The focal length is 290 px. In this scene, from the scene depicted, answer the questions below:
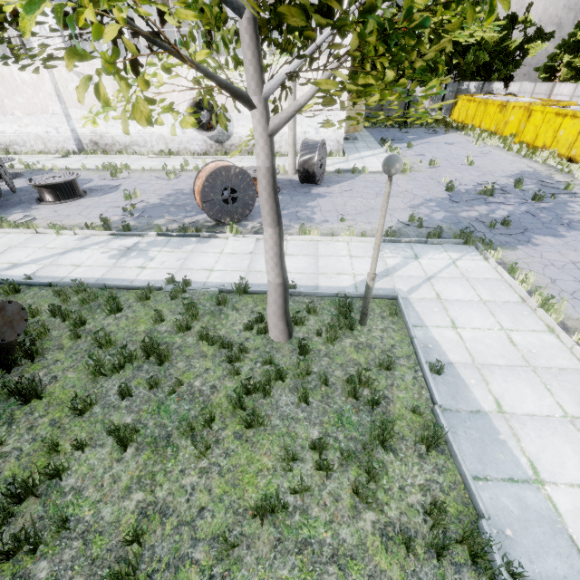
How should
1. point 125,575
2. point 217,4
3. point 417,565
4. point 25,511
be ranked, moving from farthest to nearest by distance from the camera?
point 217,4, point 25,511, point 417,565, point 125,575

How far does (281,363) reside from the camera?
5.56 meters

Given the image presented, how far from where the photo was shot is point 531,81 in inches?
3086

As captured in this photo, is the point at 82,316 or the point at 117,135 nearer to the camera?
the point at 82,316

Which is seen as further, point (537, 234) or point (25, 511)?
point (537, 234)

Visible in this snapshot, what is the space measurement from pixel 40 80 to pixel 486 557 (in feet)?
94.2

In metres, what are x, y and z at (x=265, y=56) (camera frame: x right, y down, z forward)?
(-0.39, -3.61, 4.48)

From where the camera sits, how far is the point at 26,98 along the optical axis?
62.8 feet

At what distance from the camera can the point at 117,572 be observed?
3.06m

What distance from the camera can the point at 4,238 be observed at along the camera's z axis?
10062 mm

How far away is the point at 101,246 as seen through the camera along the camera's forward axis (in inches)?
368

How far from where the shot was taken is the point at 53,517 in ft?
11.2

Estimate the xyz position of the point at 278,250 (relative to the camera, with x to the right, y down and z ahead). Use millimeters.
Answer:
(-191, -666, 4898)

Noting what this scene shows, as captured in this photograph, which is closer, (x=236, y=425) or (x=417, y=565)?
(x=417, y=565)

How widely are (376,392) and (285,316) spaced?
217cm

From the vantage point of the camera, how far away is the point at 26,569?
3.26 m

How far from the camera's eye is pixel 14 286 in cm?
734

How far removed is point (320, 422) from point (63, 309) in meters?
6.55

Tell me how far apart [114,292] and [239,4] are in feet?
22.0

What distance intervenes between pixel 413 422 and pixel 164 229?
9.82 meters

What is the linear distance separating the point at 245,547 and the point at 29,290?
8131 millimetres

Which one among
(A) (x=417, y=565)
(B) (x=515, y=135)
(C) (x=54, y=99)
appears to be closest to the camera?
(A) (x=417, y=565)

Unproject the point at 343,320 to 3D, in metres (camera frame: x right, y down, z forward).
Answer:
(1.11, 0.64, 6.08)
